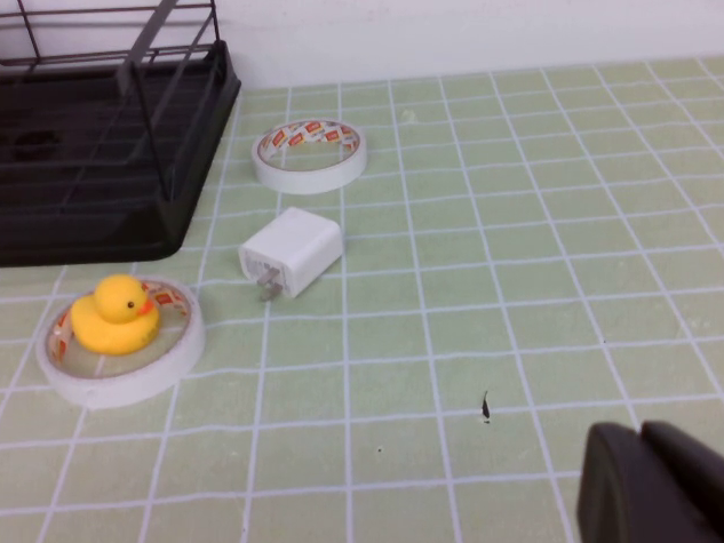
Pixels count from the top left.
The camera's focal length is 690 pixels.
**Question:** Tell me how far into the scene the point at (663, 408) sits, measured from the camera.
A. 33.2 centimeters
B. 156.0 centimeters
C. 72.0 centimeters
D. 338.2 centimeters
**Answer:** A. 33.2 centimeters

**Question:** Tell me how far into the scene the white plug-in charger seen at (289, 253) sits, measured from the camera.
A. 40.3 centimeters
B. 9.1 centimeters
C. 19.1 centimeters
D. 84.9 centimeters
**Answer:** A. 40.3 centimeters

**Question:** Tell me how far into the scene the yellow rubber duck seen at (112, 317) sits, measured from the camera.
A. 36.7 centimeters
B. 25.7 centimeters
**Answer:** A. 36.7 centimeters

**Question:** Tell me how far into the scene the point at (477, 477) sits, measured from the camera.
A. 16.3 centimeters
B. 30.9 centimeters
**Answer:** B. 30.9 centimeters

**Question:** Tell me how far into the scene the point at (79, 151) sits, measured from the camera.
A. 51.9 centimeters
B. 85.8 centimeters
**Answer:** A. 51.9 centimeters

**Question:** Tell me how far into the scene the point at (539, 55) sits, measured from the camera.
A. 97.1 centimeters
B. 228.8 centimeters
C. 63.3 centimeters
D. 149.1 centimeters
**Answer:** C. 63.3 centimeters

